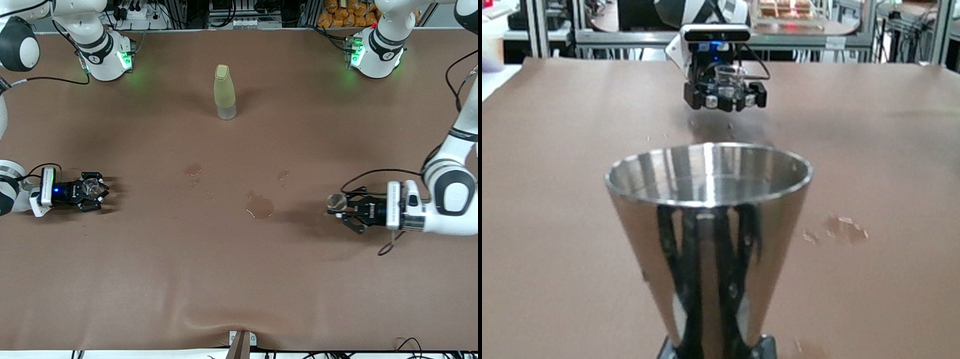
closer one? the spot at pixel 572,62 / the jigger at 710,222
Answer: the jigger at 710,222
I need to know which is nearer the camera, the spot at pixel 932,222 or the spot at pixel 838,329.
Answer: The spot at pixel 838,329 is the nearer one.
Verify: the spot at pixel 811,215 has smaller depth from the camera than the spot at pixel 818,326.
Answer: nope
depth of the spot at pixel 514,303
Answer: 47.8 cm.
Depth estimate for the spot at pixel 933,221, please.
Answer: It's about 63.3 cm away.
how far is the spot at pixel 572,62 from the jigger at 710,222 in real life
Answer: Somewhere around 147.4 cm.
